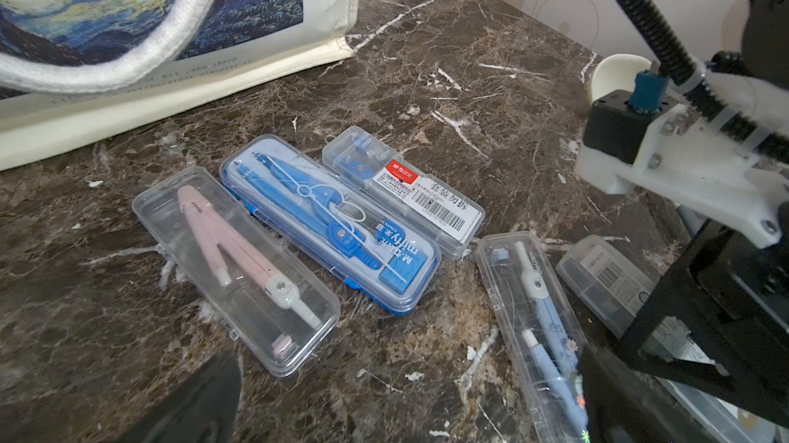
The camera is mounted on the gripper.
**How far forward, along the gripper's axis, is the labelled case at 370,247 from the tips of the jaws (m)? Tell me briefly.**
0.106 metres forward.

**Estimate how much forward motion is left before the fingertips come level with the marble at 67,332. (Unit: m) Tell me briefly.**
0.056 metres along the approach axis.

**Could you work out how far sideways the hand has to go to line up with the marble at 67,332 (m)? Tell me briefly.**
Should be 0.172 metres to the left.

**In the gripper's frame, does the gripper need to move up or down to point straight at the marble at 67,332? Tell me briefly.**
You'd move down.

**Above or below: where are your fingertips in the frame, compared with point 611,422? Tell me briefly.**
In the frame, the fingertips are above point 611,422.

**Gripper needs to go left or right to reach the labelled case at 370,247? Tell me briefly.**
From what I can see, left.

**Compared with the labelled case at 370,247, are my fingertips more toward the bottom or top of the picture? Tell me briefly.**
The fingertips are nearer the bottom of the picture than the labelled case at 370,247.

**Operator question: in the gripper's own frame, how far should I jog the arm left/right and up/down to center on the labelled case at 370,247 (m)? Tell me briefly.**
You'd move 0.024 metres to the left and 0.043 metres down.

